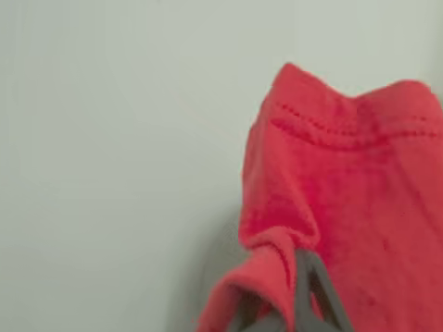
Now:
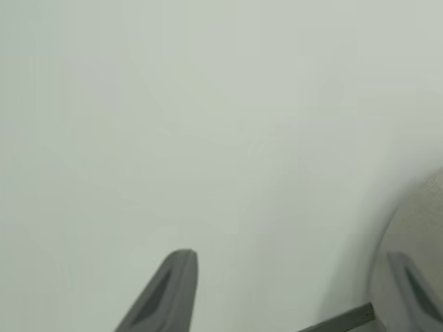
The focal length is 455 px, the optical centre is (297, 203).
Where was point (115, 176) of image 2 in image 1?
out of view
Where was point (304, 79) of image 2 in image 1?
[74, 166]
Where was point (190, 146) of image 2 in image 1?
out of view
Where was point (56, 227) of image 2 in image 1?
out of view
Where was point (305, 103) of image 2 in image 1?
[81, 187]
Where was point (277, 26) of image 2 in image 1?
[31, 127]
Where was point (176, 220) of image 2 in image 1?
out of view
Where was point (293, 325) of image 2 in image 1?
out of view
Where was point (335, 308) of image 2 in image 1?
out of view
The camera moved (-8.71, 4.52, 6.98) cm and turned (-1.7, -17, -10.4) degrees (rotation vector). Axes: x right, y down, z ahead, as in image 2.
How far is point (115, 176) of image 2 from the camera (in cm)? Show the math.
Same point in image 1: out of view, so can't triangulate
Estimated depth ≈ 42.7 cm
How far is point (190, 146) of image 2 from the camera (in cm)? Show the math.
Same point in image 1: out of view, so can't triangulate
Estimated depth ≈ 45.2 cm
